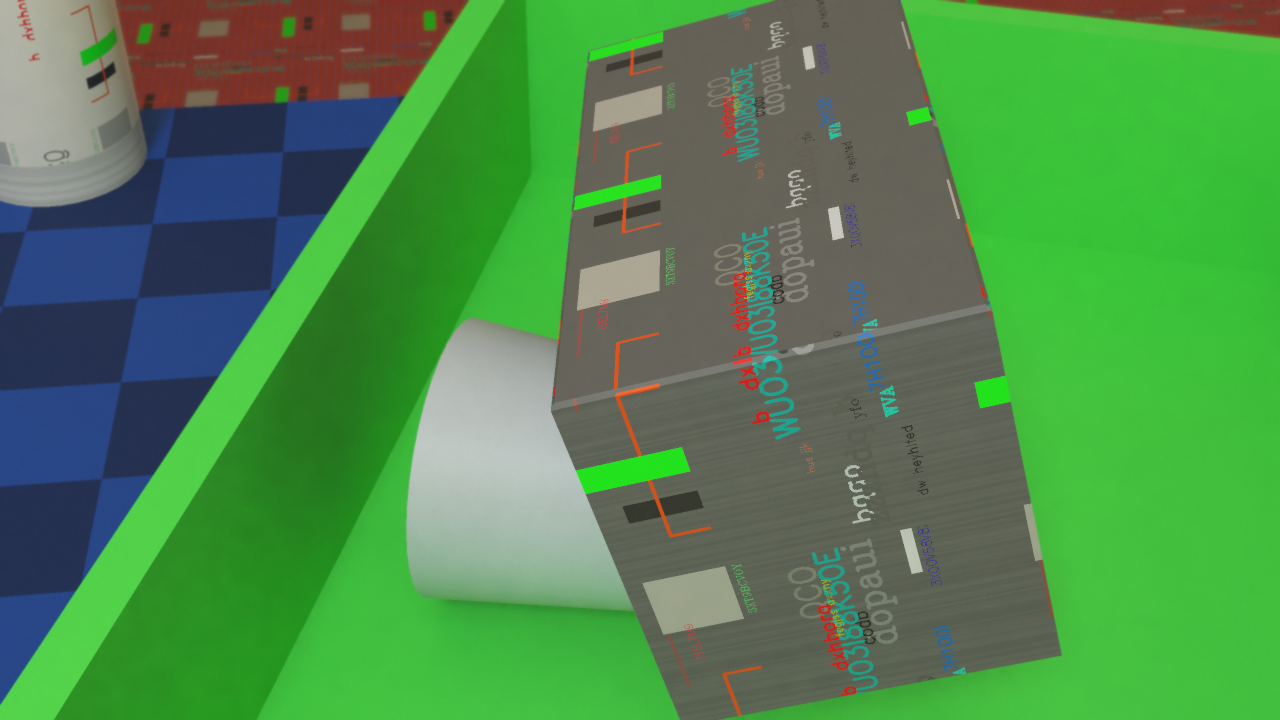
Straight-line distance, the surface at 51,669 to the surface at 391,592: 116 mm.
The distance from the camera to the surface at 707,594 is 261 mm.
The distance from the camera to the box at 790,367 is 233 mm.
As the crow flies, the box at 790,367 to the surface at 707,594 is 48 mm.
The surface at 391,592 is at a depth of 370 mm.
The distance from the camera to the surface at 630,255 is 267 mm.
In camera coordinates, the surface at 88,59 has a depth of 476 mm.
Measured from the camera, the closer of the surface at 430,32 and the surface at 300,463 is the surface at 300,463.
